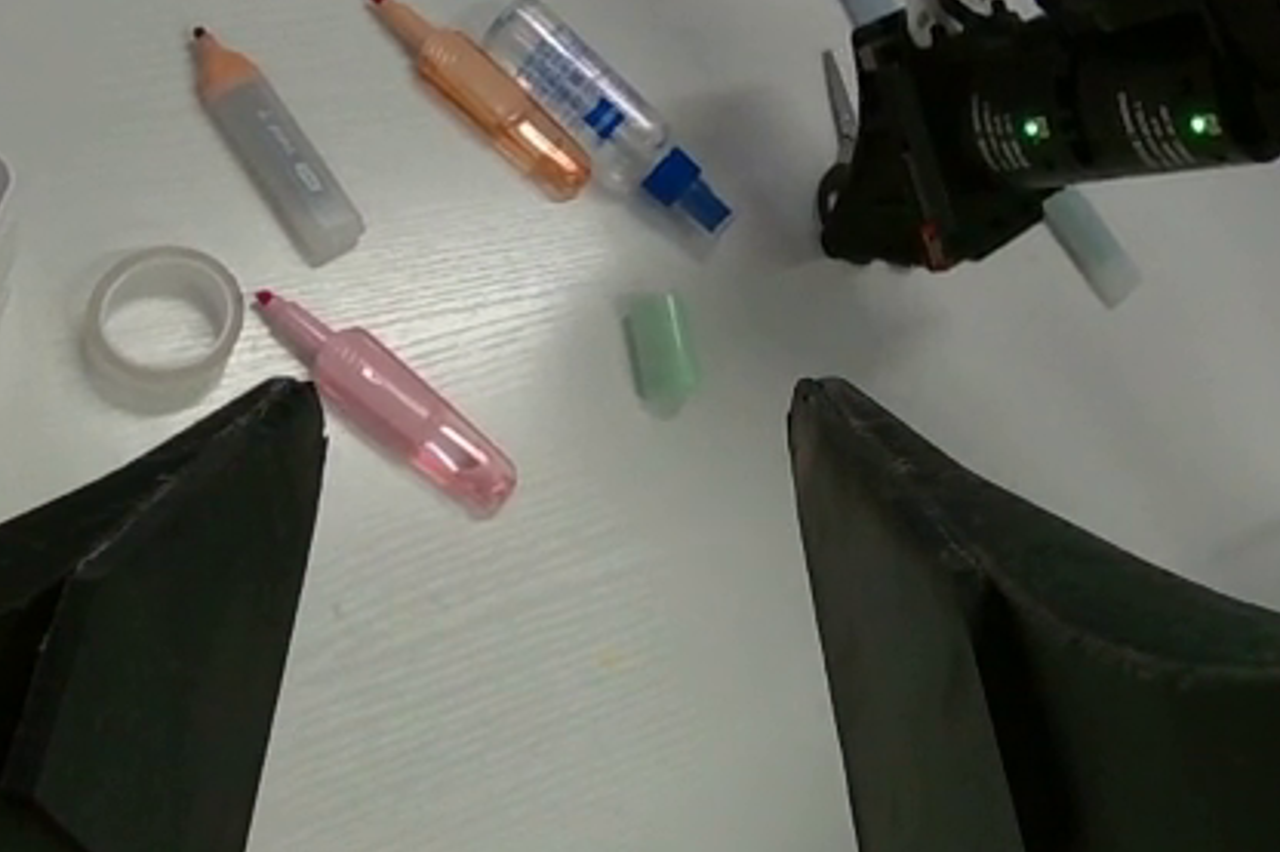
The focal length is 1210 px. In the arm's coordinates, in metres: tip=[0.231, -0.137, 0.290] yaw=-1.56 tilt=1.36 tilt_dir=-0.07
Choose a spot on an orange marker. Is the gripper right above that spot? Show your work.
Orange marker: at (450, 63)
Spot straight below the gripper: (250, 679)
Error right in the picture ≈ 0.049 m
Error up in the picture ≈ 0.242 m
Picture right, in the arm's axes = (cos(yaw), sin(yaw)) = (cos(-1.56), sin(-1.56)) = (0.011, -1.000)
Picture up, in the arm's axes = (-sin(yaw), cos(yaw)) = (1.000, 0.011)
Move = error right * picture right + error up * picture up = 0.049 * (0.011, -1.000) + 0.242 * (1.000, 0.011) = (0.243, -0.046) m
New position = tip + move = (0.231, -0.137) + (0.243, -0.046) = (0.474, -0.183) m
Distance to move = sqrt(0.243^2 + (-0.046)^2) = 0.247 m
Lined up (within 0.02 m)? 0.247 >= 0.02, so no
